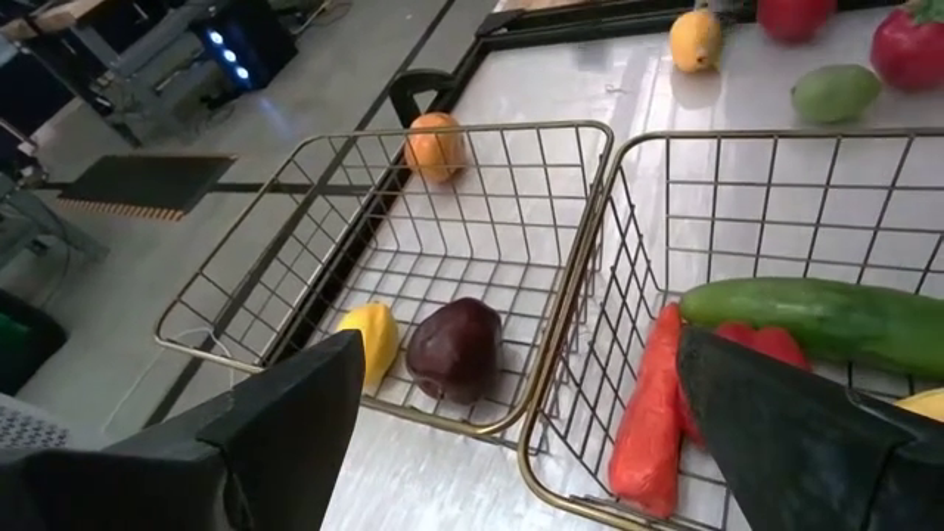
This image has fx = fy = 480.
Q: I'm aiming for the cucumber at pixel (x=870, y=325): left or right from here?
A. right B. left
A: A
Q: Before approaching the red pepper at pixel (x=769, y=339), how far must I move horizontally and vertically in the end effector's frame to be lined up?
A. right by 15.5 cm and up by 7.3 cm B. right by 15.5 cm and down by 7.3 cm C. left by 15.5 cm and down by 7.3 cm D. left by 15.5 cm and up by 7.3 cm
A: B
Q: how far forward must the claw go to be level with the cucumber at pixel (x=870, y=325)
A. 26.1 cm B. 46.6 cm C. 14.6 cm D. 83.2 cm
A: C
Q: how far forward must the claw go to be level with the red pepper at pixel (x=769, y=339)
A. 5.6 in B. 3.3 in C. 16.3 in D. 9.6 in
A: A
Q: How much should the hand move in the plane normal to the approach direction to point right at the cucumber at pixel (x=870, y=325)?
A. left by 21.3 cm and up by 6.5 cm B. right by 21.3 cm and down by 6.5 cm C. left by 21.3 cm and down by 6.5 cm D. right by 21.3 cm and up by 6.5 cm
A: B
